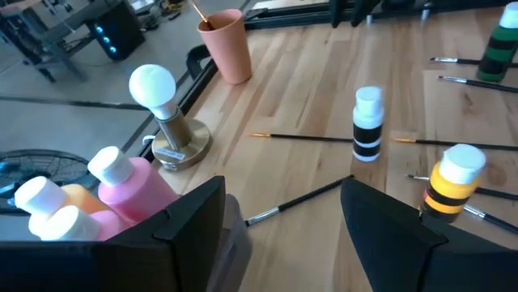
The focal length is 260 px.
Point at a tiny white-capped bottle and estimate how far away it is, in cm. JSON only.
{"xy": [367, 110], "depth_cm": 28.2}
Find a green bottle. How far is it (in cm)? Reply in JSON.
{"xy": [503, 45], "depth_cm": 33.8}
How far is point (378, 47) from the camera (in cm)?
50.3
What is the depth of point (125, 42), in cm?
308.6
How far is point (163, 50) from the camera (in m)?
2.982
